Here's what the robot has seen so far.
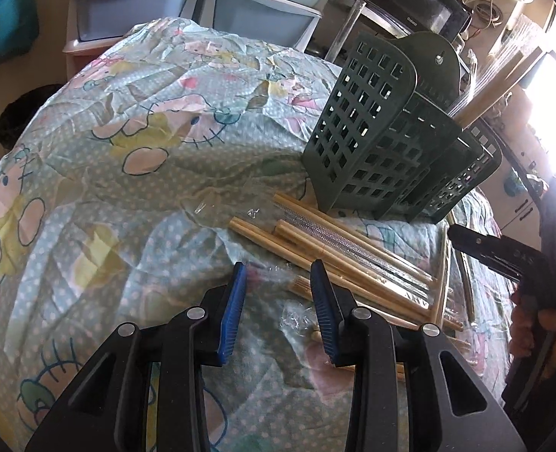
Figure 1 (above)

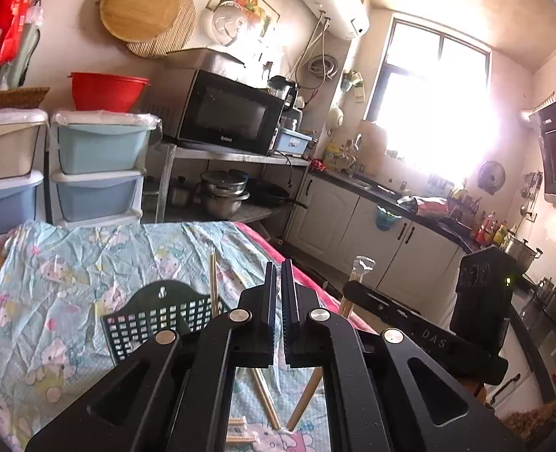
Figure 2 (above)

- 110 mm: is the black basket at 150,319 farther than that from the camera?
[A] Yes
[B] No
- A
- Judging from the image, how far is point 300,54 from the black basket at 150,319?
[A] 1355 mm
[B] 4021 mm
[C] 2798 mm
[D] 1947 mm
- D
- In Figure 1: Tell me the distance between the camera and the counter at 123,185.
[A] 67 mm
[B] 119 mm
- B
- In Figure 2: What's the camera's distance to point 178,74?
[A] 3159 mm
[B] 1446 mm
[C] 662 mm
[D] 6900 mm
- C
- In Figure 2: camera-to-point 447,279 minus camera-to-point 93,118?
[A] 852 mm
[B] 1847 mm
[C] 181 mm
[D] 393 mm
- A
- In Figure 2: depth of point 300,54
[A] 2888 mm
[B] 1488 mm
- B
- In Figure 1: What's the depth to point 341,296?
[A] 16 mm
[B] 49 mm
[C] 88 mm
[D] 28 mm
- C
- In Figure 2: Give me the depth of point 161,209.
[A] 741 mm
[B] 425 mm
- A
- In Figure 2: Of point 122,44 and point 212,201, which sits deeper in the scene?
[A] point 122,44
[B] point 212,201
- B
